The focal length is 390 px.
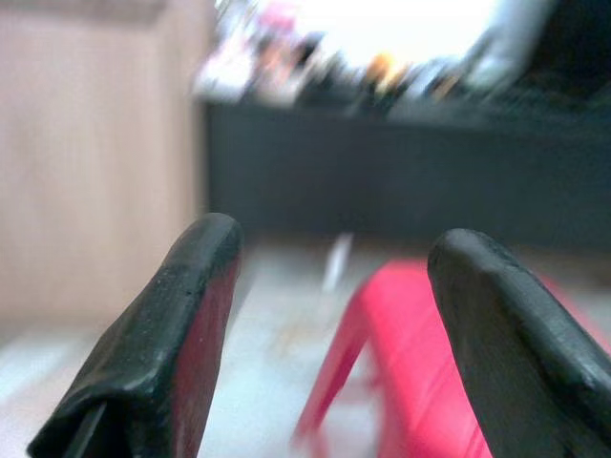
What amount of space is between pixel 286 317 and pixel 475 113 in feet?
2.278

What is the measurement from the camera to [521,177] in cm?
91.7

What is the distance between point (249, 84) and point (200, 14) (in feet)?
0.589

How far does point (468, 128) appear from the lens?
0.842m

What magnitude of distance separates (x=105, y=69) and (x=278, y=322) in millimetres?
696

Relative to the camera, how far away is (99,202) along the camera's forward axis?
2.148 ft

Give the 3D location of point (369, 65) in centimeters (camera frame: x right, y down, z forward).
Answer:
(16.1, -43.3, 105.1)

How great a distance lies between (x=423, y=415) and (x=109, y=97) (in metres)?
0.579

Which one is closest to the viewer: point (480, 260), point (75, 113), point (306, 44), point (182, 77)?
point (480, 260)

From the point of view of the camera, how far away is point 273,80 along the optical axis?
2.678 ft

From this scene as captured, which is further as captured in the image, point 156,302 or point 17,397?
point 17,397

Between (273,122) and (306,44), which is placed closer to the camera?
(273,122)

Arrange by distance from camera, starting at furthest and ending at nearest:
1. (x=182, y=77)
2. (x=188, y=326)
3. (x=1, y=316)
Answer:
(x=1, y=316), (x=182, y=77), (x=188, y=326)

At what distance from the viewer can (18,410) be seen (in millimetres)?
742

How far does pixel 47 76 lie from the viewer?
54.6 centimetres

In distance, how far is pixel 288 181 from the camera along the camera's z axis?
0.860 metres

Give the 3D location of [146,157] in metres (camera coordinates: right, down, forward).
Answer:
(-0.262, -0.109, 0.623)

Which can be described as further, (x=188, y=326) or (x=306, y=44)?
(x=306, y=44)

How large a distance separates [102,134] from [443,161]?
67.8 centimetres

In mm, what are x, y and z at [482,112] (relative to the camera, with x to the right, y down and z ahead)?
(418, -276, 946)

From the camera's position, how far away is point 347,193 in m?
0.889

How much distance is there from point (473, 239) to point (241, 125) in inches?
29.57

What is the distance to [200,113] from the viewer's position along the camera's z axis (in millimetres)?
771
